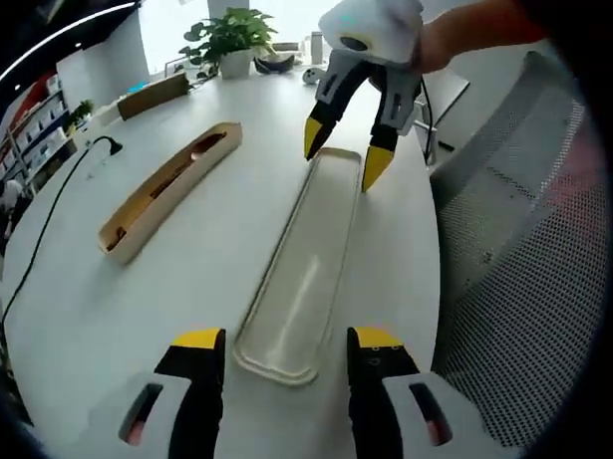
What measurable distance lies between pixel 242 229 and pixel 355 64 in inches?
7.61

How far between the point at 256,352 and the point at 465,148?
31.3 cm

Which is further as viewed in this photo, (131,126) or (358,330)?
(131,126)

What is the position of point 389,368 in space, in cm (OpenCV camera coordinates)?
(3.4, 5.6, 6.7)

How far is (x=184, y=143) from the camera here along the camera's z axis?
287 mm

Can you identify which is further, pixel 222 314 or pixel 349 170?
pixel 349 170

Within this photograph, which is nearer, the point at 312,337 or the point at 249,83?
the point at 312,337

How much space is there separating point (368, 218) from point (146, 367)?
0.222m

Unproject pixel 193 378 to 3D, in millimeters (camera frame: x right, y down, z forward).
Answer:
(-42, 57, 57)

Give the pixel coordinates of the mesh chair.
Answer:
[522,291]

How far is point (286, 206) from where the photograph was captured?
0.630 ft

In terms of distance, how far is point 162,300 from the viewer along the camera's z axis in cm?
12.9

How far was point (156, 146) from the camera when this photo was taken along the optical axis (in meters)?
0.294

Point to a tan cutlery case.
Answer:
(167, 186)

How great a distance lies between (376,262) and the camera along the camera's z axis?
0.157 m

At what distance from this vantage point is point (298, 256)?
158mm

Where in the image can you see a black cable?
(51, 216)

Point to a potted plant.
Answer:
(227, 36)

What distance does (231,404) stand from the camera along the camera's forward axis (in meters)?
0.089

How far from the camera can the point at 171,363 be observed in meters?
0.061

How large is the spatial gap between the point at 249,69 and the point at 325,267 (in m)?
0.966
